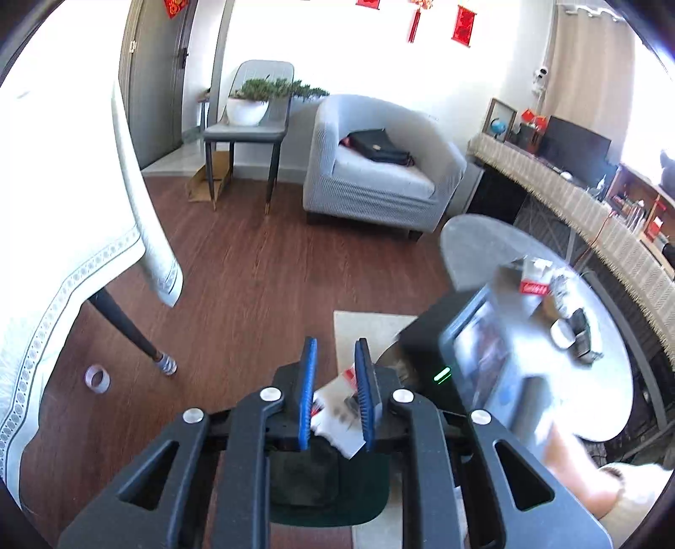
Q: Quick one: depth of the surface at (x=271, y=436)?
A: The camera's distance to the surface at (x=271, y=436) comes out to 6.3 cm.
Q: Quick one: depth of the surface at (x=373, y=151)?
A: The camera's distance to the surface at (x=373, y=151) comes out to 112.3 cm.
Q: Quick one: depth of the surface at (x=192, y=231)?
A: The camera's distance to the surface at (x=192, y=231) comes out to 107.6 cm.
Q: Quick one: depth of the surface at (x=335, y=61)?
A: The camera's distance to the surface at (x=335, y=61) comes out to 111.4 cm.
